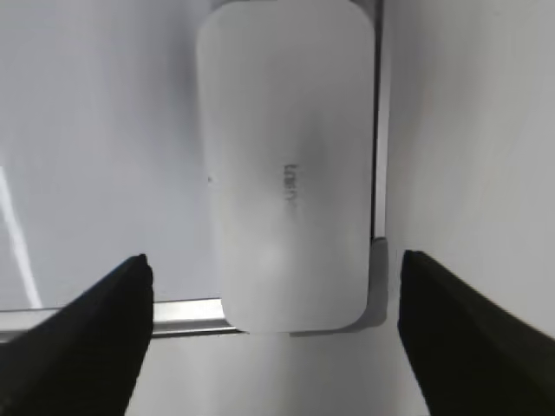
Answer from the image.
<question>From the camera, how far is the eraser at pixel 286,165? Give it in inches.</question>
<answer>around 6.4 inches</answer>
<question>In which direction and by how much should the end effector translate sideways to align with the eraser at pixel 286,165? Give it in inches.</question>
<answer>right: 0.2 inches</answer>
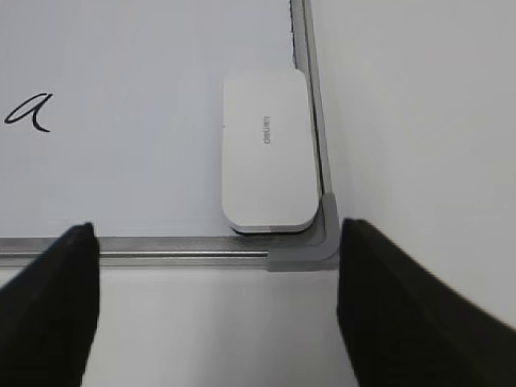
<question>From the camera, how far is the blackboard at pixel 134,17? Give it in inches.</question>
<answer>around 18.9 inches</answer>
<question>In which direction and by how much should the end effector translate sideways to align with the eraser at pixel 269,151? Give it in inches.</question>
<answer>right: 1.5 inches</answer>
